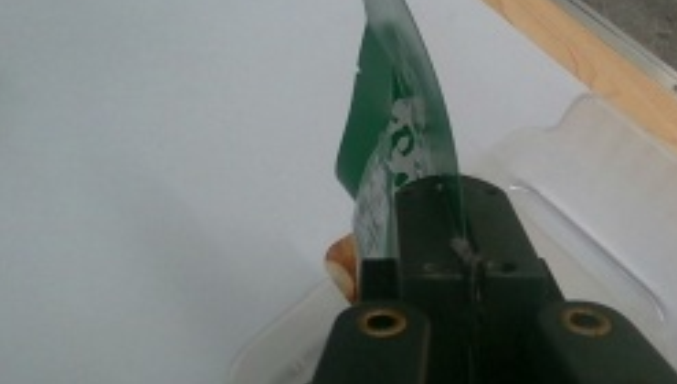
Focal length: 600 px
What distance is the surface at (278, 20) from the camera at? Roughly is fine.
45 cm

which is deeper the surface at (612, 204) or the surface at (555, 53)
The surface at (555, 53)

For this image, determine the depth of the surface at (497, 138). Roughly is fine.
39 cm

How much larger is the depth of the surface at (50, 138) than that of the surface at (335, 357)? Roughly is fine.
34 cm

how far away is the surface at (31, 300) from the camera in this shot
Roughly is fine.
35 cm

